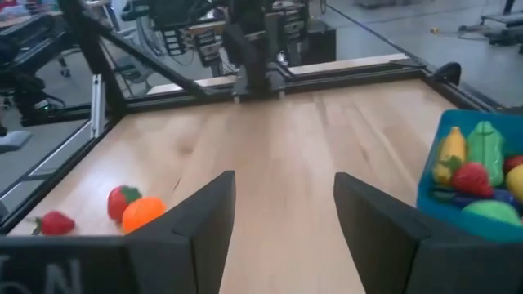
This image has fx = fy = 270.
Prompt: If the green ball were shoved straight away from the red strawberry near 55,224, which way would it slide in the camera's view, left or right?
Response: right

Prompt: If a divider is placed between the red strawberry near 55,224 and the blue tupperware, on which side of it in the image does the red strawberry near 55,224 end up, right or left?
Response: left

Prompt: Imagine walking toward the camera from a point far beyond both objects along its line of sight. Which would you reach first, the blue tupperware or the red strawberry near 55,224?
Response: the red strawberry

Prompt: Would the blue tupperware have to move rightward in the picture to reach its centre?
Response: no

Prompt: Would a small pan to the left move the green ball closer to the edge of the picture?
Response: yes

